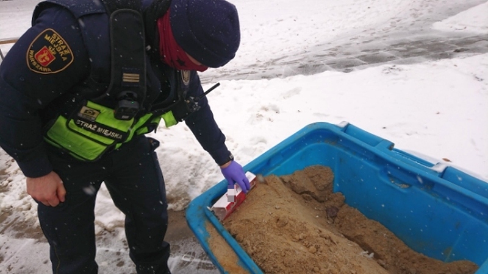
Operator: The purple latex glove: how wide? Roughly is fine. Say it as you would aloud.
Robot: eight centimetres
